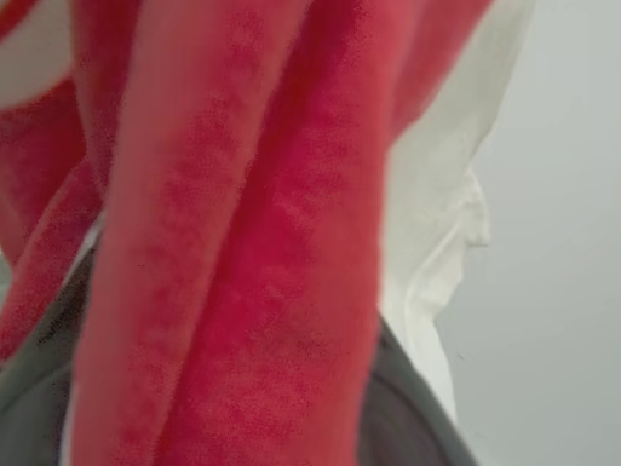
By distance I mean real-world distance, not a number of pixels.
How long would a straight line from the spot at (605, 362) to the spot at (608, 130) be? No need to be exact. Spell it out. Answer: Two hundred forty millimetres
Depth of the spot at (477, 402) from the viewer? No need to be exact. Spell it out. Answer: Seven hundred forty-four millimetres
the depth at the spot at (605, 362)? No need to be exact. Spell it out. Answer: Six hundred fifty-four millimetres
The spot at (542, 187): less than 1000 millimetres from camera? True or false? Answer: True
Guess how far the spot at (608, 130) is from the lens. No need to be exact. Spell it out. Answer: Five hundred ninety-three millimetres
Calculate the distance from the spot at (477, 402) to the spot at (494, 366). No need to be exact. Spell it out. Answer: Fifty-six millimetres
